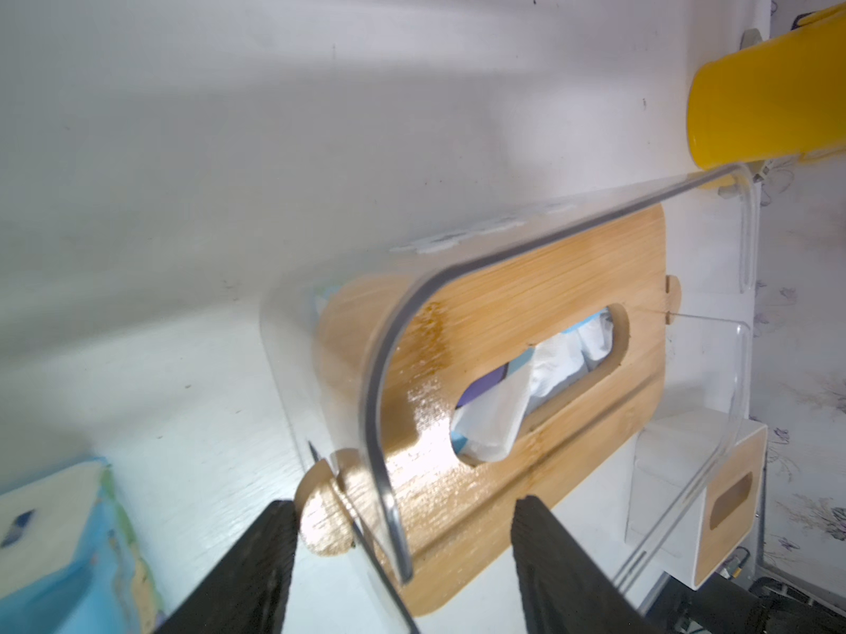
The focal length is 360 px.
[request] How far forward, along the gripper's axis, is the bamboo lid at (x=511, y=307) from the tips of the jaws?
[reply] The bamboo lid at (x=511, y=307) is 4.5 cm ahead.
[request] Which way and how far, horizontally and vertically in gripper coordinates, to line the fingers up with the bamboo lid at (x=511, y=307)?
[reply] It's 3.5 cm to the right and 3.6 cm up in the gripper's frame.
